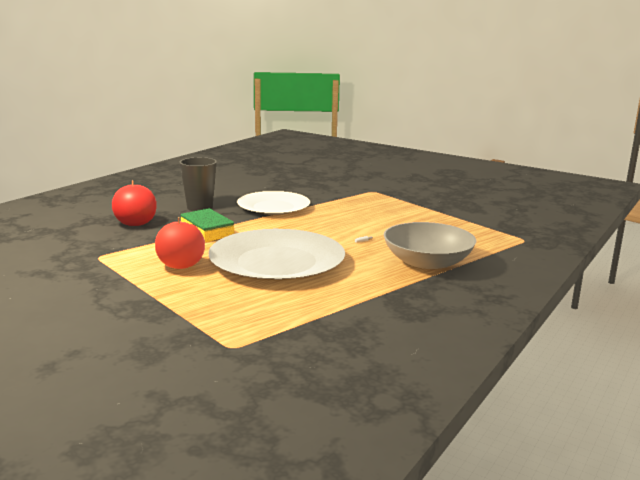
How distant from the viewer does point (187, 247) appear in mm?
1084

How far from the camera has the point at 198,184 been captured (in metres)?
1.37

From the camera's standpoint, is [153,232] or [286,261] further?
[153,232]

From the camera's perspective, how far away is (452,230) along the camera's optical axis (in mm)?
1210

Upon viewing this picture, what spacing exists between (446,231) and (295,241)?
0.26 m

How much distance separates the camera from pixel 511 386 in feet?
7.76

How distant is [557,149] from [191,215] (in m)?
3.05

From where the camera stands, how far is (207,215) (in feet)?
4.22

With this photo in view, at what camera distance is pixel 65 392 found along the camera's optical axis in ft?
2.56

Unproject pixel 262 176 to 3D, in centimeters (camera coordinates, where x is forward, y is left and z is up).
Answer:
(166.0, 13.6, 15.0)

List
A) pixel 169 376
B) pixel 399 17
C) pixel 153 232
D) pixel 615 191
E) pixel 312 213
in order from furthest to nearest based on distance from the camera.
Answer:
pixel 399 17 → pixel 615 191 → pixel 312 213 → pixel 153 232 → pixel 169 376

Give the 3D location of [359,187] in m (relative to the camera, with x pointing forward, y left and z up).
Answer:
(1.589, -0.090, 0.119)

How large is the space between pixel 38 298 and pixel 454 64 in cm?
308.4

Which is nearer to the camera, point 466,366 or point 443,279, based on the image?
point 466,366

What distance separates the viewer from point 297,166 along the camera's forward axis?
5.762 ft

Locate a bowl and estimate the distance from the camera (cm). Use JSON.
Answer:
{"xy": [429, 242], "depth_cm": 121.9}

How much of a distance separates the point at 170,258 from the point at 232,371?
312mm

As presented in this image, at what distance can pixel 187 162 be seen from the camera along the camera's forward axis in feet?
4.63
